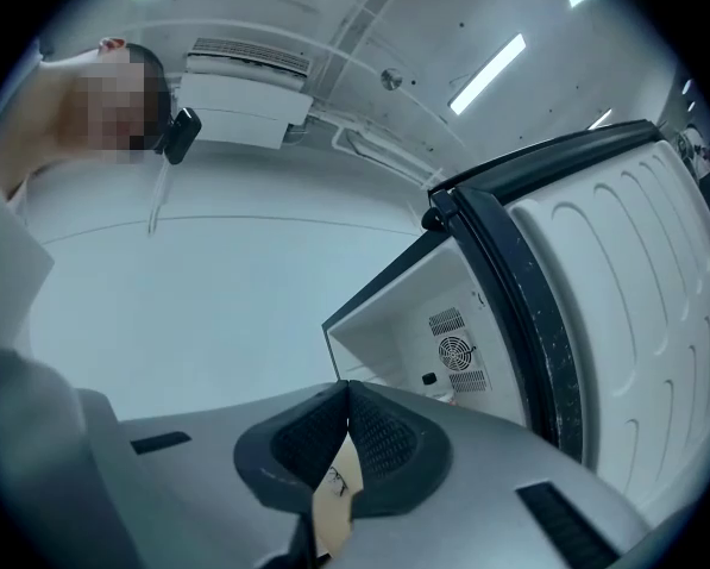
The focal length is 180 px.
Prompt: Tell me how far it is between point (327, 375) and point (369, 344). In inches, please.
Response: Approximately 23.1 in.

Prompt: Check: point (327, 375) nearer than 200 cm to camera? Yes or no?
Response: Yes.

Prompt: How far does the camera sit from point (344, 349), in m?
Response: Approximately 0.435 m.

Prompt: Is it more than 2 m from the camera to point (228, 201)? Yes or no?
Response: No.

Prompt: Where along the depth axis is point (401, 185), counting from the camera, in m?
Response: Approximately 2.457 m.

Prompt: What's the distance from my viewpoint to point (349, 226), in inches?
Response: Approximately 58.4 in.

